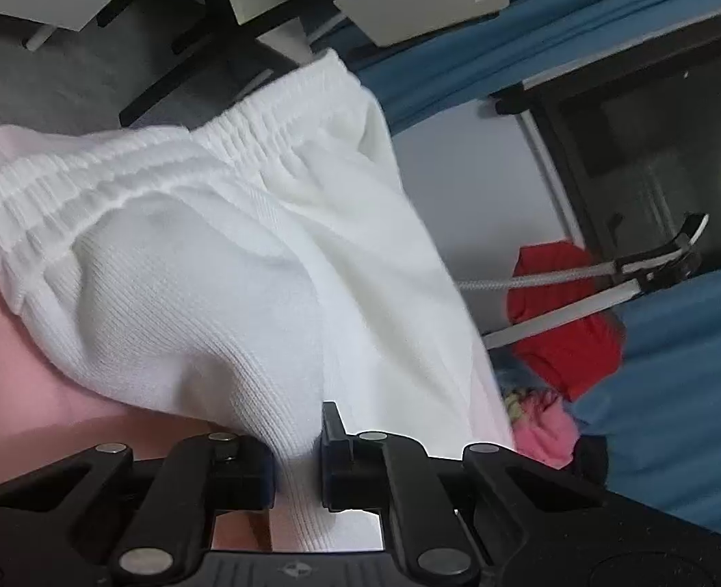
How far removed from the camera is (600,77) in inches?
61.12

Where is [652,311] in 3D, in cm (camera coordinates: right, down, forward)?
(90.0, 5.6, 137.6)

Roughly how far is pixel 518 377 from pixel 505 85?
0.90 metres

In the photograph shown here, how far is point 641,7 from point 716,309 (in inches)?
38.81

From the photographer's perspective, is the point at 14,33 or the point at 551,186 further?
the point at 551,186

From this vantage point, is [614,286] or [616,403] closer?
[614,286]

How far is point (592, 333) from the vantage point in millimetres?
1227

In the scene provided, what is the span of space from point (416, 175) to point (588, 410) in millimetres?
974

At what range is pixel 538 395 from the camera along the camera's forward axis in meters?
1.39

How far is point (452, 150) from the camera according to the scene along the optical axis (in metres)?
1.69

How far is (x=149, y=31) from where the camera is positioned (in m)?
1.40

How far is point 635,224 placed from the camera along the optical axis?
1.58 metres

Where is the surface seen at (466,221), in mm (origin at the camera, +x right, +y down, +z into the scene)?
(363, -242, 1706)

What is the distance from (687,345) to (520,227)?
688 millimetres

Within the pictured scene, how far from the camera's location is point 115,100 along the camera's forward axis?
46.19 inches

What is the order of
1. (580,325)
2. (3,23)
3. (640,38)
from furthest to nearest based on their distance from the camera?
(640,38) → (580,325) → (3,23)

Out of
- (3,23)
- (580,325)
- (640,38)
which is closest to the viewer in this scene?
(3,23)

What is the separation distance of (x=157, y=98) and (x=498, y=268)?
1184mm

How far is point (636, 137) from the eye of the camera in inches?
61.35

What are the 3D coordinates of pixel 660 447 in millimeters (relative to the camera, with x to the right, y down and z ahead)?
(1025, 508, 1448)

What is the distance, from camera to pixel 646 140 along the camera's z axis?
1.54 m

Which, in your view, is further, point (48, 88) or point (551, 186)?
point (551, 186)
